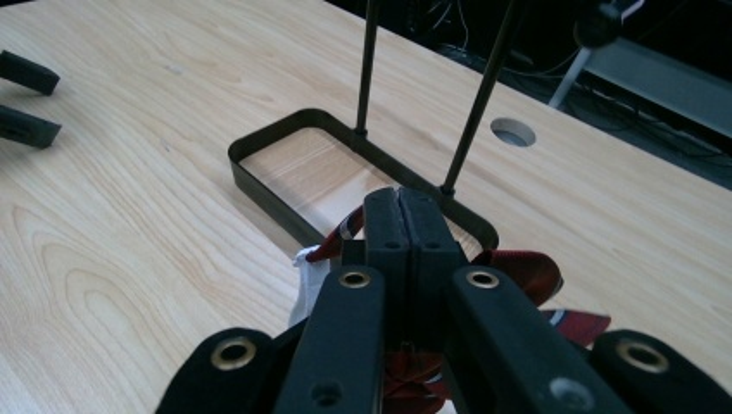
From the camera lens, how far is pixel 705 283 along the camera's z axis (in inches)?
11.64

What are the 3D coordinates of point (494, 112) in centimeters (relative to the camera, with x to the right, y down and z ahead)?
(14.5, -10.5, 41.9)

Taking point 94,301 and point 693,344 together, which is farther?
point 693,344

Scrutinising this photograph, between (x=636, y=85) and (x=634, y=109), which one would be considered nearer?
(x=636, y=85)

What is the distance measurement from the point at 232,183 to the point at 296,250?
8.4cm

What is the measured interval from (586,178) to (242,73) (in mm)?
372

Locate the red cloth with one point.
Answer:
(529, 273)

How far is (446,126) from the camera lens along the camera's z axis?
1.279 feet

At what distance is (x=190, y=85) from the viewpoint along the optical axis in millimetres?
383

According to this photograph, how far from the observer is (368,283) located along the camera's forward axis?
0.071 m

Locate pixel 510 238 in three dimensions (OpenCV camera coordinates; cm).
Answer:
(11.6, 2.6, 30.0)

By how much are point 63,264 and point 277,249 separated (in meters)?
0.135

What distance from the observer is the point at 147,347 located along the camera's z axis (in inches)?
8.36

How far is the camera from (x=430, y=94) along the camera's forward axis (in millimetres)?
427

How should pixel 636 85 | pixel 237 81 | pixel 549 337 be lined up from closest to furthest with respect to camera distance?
pixel 549 337
pixel 237 81
pixel 636 85

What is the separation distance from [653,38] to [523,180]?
1.540m

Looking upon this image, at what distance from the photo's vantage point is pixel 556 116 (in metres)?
0.433

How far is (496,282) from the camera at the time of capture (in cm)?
7.2
